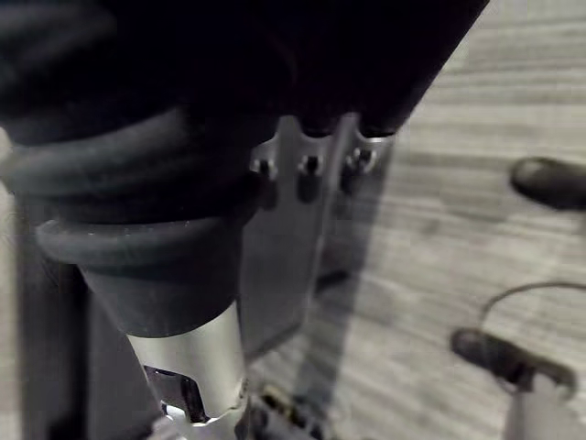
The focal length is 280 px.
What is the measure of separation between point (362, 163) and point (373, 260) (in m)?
0.45

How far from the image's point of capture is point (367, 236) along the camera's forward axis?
1.875ft

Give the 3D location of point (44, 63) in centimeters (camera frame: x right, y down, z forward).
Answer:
(-3.3, -2.3, 3.6)

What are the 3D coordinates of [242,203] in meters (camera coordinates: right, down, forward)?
(-0.011, -0.006, 0.067)

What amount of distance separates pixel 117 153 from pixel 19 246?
0.16 meters

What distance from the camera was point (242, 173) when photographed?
66 millimetres

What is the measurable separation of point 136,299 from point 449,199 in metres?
0.54

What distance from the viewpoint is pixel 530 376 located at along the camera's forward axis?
0.44 m

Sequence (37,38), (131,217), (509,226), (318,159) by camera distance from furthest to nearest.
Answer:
(509,226), (318,159), (131,217), (37,38)

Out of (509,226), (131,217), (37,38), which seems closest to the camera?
(37,38)

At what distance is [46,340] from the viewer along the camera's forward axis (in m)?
0.17

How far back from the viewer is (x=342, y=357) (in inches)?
24.85

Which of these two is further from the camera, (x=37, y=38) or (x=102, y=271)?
(x=102, y=271)

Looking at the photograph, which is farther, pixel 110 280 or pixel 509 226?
pixel 509 226

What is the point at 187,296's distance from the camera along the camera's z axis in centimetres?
6.7

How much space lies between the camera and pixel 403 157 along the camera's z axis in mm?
517

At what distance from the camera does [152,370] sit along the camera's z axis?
0.07 meters

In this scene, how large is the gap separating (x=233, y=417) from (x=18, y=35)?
10.7 centimetres

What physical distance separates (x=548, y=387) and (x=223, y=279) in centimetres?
58.6

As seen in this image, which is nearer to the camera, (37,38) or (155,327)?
(37,38)

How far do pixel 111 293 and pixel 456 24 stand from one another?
0.334ft

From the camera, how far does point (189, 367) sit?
7.5 cm

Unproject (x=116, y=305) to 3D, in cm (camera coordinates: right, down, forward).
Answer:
(-4.1, 1.8, 6.6)
